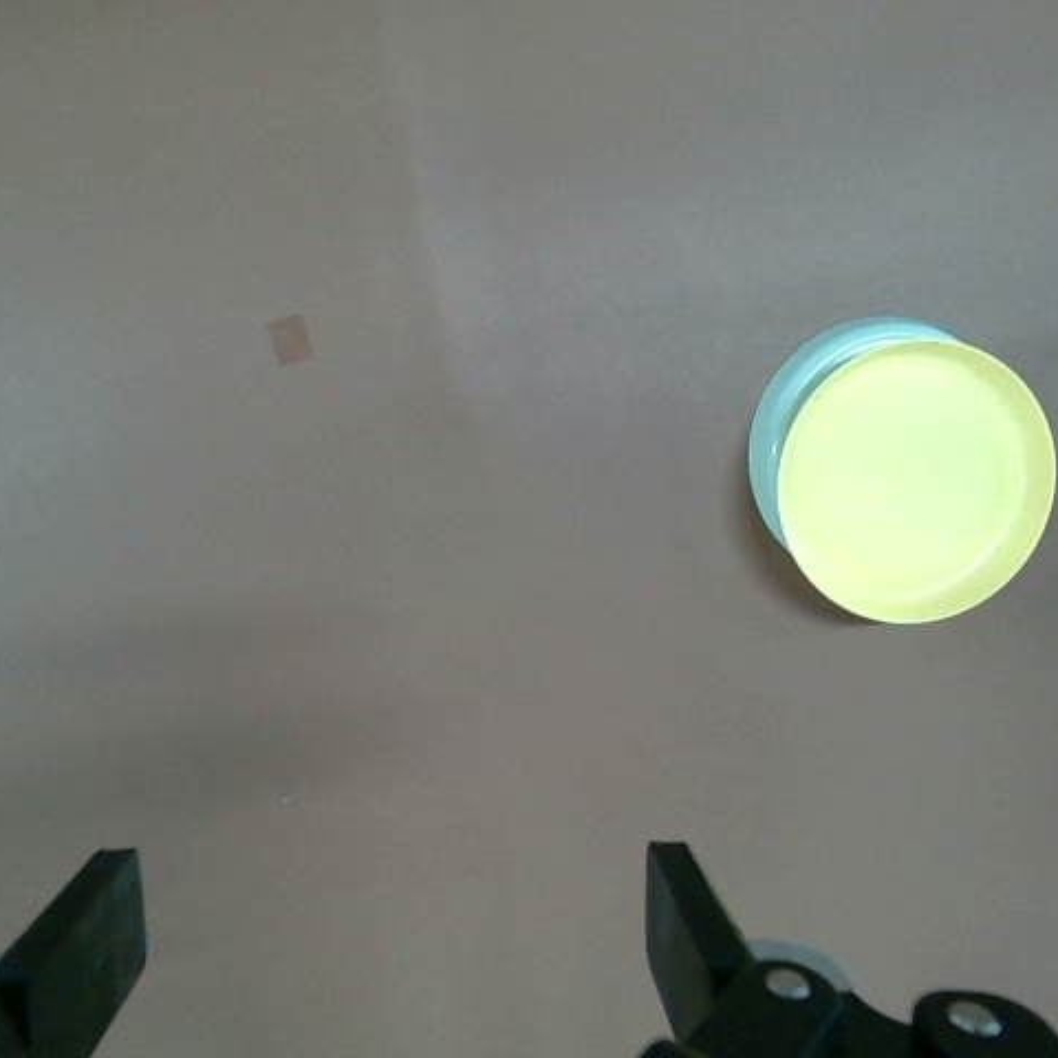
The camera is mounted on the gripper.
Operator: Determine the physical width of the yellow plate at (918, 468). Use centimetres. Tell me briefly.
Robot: The yellow plate at (918, 468) measures 18.0 cm across.
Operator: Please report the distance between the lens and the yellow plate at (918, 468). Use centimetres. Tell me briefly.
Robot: The yellow plate at (918, 468) has a depth from the camera of 56.5 cm.
